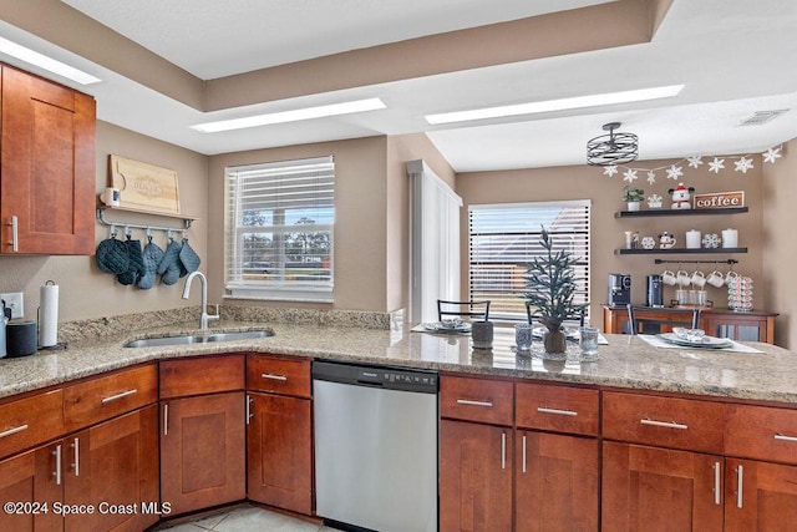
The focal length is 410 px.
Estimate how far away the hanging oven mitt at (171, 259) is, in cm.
298.2
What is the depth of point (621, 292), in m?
4.477
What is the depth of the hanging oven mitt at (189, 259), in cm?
309.6
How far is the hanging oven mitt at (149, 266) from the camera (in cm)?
280.5
